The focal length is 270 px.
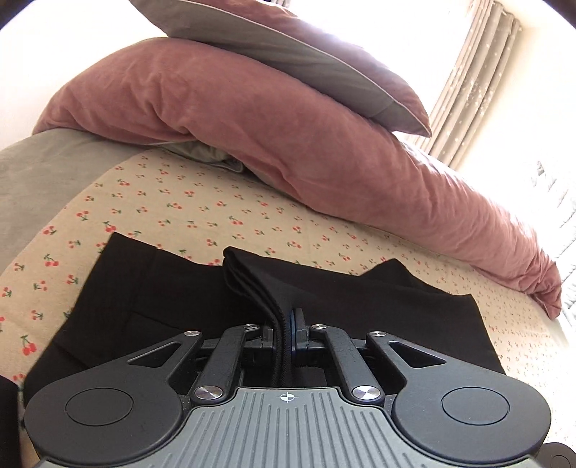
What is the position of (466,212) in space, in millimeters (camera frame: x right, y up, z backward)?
(389, 82, -492)

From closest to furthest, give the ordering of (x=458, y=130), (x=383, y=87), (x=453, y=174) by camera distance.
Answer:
(x=383, y=87), (x=453, y=174), (x=458, y=130)

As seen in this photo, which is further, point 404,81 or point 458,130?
point 458,130

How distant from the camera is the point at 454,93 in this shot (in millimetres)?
1745

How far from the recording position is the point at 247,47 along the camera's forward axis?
416 millimetres

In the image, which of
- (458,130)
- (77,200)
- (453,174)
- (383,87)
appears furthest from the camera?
(458,130)

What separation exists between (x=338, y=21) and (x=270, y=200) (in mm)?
2247

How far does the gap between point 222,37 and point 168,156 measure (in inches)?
10.63

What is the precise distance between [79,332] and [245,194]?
329 mm

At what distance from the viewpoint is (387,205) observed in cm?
44.2

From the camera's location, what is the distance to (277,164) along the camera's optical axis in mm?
414

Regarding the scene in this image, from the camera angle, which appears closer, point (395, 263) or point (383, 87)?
point (395, 263)

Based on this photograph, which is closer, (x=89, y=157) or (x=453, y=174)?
(x=89, y=157)

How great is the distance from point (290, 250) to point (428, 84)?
2383 millimetres

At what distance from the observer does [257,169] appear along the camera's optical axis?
430mm

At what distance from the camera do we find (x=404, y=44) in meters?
1.642

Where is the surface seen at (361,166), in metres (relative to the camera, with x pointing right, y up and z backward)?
(0.119, 0.135, -0.409)

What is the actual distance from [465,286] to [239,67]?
63.5cm

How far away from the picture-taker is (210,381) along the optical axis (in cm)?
6.5

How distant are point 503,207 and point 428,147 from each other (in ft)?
5.657

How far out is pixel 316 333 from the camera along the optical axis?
104 millimetres

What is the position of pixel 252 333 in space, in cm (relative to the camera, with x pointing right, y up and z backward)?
(-1.5, -3.3, -10.3)

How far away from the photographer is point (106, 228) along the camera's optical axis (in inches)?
9.40
